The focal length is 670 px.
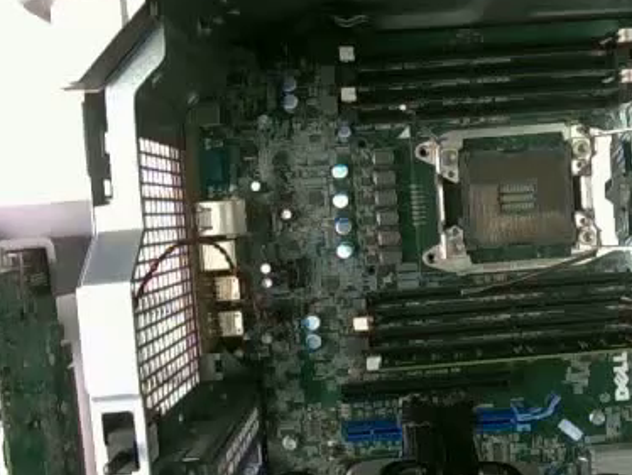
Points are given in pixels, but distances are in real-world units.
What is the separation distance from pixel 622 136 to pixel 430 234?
11.5 centimetres

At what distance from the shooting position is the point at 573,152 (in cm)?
33.5

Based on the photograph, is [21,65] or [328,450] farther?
[21,65]

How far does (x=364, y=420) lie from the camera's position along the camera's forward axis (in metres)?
0.355

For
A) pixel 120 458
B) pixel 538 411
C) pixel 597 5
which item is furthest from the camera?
pixel 538 411

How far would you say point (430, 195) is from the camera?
1.137 ft

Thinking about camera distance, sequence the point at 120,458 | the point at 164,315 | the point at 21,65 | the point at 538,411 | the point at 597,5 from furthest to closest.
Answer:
the point at 21,65, the point at 538,411, the point at 597,5, the point at 164,315, the point at 120,458

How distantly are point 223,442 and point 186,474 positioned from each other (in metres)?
0.033

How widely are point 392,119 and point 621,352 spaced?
0.570 ft

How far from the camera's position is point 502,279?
344 millimetres

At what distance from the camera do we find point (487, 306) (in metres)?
0.344

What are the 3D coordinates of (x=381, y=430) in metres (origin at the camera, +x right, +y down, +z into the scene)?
(0.035, 0.102, 0.351)

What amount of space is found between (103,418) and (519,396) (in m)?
0.220

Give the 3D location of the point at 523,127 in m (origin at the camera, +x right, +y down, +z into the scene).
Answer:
(0.109, -0.058, 0.340)

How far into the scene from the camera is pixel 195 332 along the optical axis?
0.320 meters

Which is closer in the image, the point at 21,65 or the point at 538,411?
the point at 538,411

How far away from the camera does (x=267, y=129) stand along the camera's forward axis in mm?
355

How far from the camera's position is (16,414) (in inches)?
12.49

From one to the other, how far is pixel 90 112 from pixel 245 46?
0.473ft

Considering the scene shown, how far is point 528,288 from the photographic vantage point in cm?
34.2

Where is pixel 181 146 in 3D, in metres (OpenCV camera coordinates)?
(-0.063, -0.043, 0.325)

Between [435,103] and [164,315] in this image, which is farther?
[435,103]

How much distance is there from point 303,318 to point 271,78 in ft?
0.417
